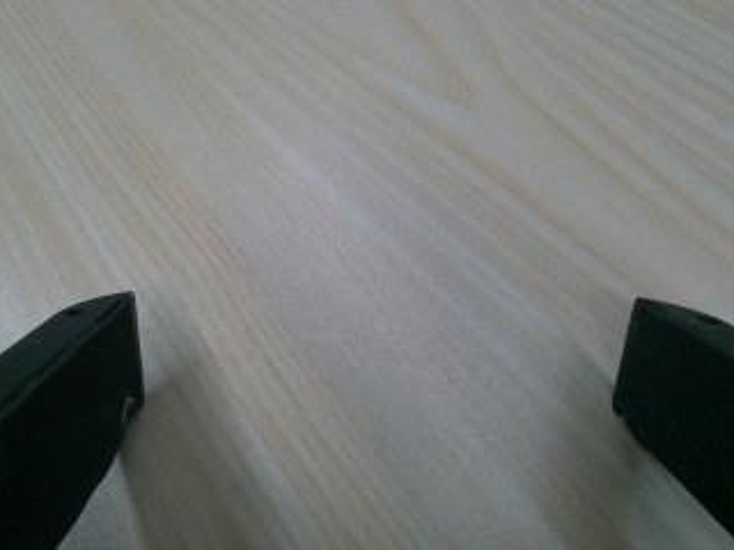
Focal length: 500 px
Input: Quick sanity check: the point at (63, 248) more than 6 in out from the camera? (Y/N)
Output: N
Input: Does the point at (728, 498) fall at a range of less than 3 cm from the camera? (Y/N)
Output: N
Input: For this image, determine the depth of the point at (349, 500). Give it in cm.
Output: 9.0
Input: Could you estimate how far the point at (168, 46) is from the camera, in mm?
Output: 142
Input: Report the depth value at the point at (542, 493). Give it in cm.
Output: 9.3
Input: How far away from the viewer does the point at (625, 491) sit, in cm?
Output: 9.4
